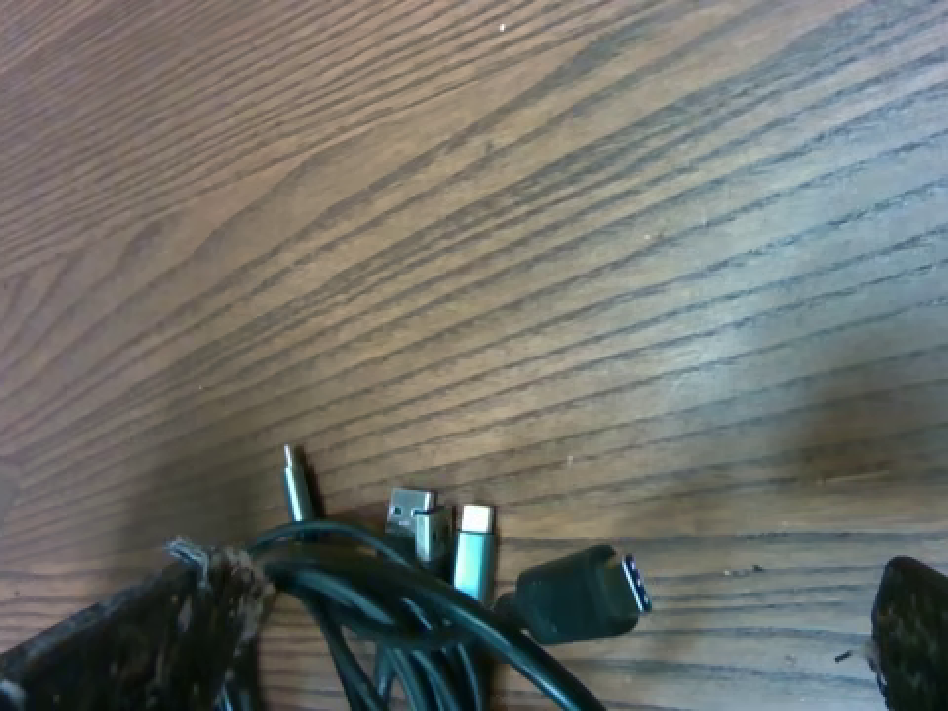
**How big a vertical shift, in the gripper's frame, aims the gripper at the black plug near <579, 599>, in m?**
0.002 down

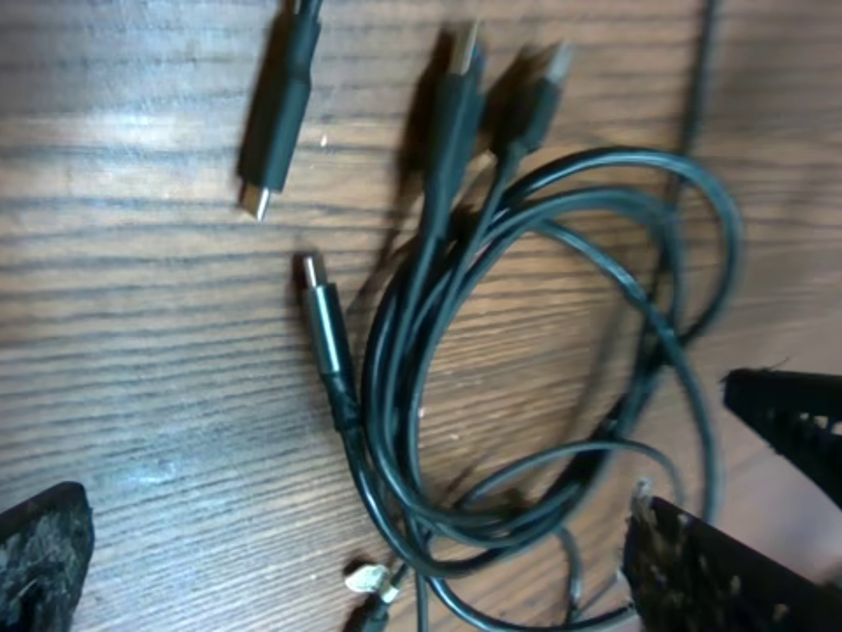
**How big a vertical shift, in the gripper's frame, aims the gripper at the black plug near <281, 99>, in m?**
0.061 up

